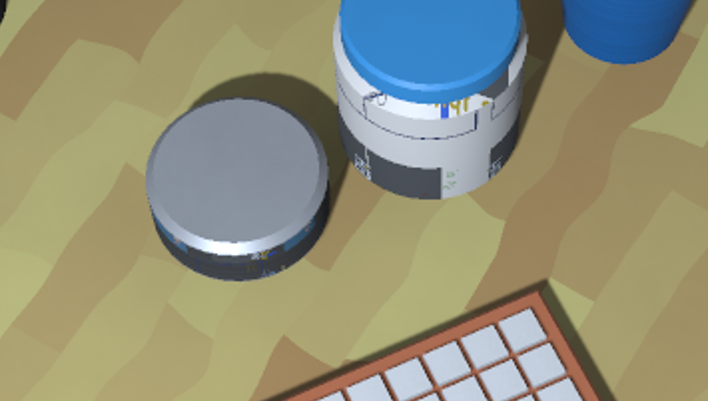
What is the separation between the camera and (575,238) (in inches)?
36.09

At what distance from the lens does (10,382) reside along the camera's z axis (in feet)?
2.92

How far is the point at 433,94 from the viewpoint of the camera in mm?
848

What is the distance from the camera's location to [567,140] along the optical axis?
943mm

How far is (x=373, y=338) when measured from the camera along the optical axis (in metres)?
0.89

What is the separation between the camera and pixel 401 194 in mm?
922
